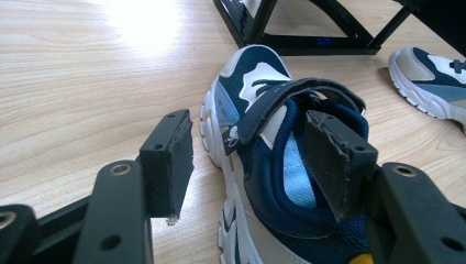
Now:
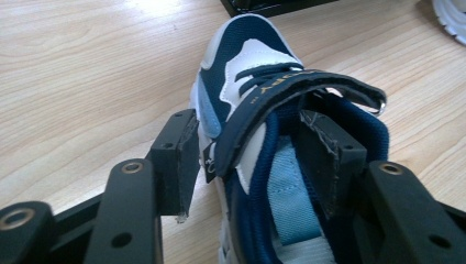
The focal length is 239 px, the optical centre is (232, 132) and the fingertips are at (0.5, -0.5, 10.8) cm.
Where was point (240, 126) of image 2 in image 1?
[266, 104]
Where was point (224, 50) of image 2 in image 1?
[242, 65]
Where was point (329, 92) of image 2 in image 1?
[325, 98]
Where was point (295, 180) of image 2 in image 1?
[297, 163]
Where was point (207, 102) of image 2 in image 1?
[227, 99]
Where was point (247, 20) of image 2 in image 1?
[260, 49]
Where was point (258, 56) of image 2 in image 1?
[268, 75]
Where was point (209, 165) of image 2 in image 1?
[229, 142]
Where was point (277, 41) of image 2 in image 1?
[281, 68]
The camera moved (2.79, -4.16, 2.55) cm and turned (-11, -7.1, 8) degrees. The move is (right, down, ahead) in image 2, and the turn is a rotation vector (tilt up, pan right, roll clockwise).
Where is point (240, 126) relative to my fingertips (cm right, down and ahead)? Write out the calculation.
In image 1: (266, 104)
Lens distortion: small
Without the rotation = (266, 104) rotated by (11, 7.1, -8) degrees = (291, 47)
Disparity in y = 47 − 126 = -79 px
Pixels from centre = 47 − 132 = -85 px
Depth = (focal length × move down − pixels from centre × move ahead) / disparity = (239 × (-4.16) − (-85) × 2.55) / (-79) = (-994.24 − (-216.75)) / (-79) = -777.49 / (-79) = 9.8 cm
Right of the camera = (x − centre x) × depth / focal length = (240 − 232) × 9.8 / 239 = 0.3 cm
Down from the camera = (y − centre y) × depth / focal length = (126 − 132) × 9.8 / 239 = -0.2 cm
Offset = (right, down, depth) − fingertips = (0.3, -0.2, 9.8) − (0.5, -0.5, 10.8) = (-0.2, 0.3, -1.0) cm
Between the fingers? yes
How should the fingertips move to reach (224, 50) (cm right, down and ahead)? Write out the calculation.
In image 1: (242, 65)
Lens distortion: small
Without the rotation = (242, 65) rotated by (11, 7.1, -8) degrees = (260, 8)
Disparity in y = 8 − 50 = -42 px
Pixels from centre = 8 − 132 = -124 px
Depth = (focal length × move down − pixels from centre × move ahead) / disparity = (239 × (-4.16) − (-124) × 2.55) / (-42) = (-994.24 − (-316.2)) / (-42) = -678.04 / (-42) = 16.1 cm
Right of the camera = (x − centre x) × depth / focal length = (224 − 232) × 16.1 / 239 = -0.5 cm
Down from the camera = (y − centre y) × depth / focal length = (50 − 132) × 16.1 / 239 = -5.5 cm
Offset = (right, down, depth) − fingertips = (-0.5, -5.5, 16.1) − (0.5, -0.5, 10.8) = (-1.0, -5.0, 5.3) cm
Between the fingers? no
